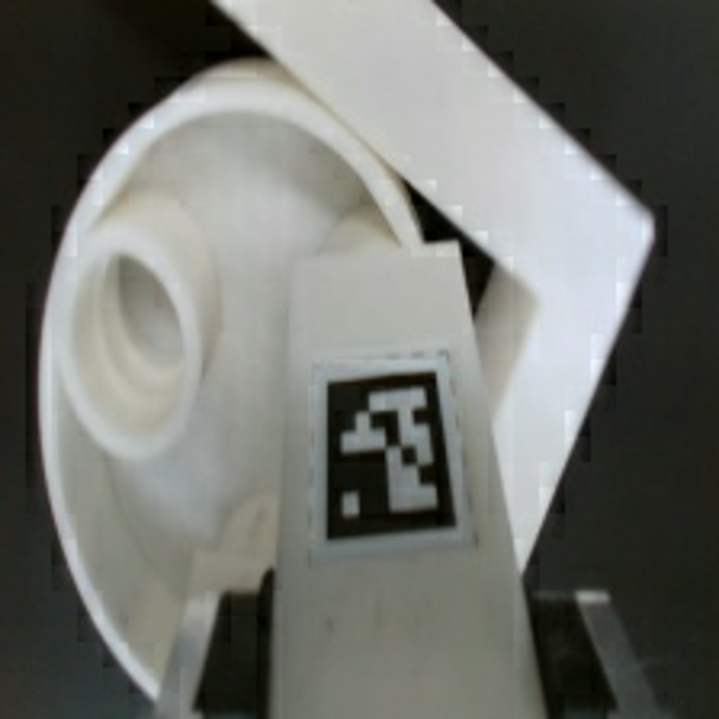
The surface at (216, 49) lies at roughly 13.0 cm from the camera.
In this photo, of the surface at (17, 511) and the surface at (505, 52), the one closer to the camera is the surface at (505, 52).
The surface at (601, 589) is at a depth of 17.4 cm.
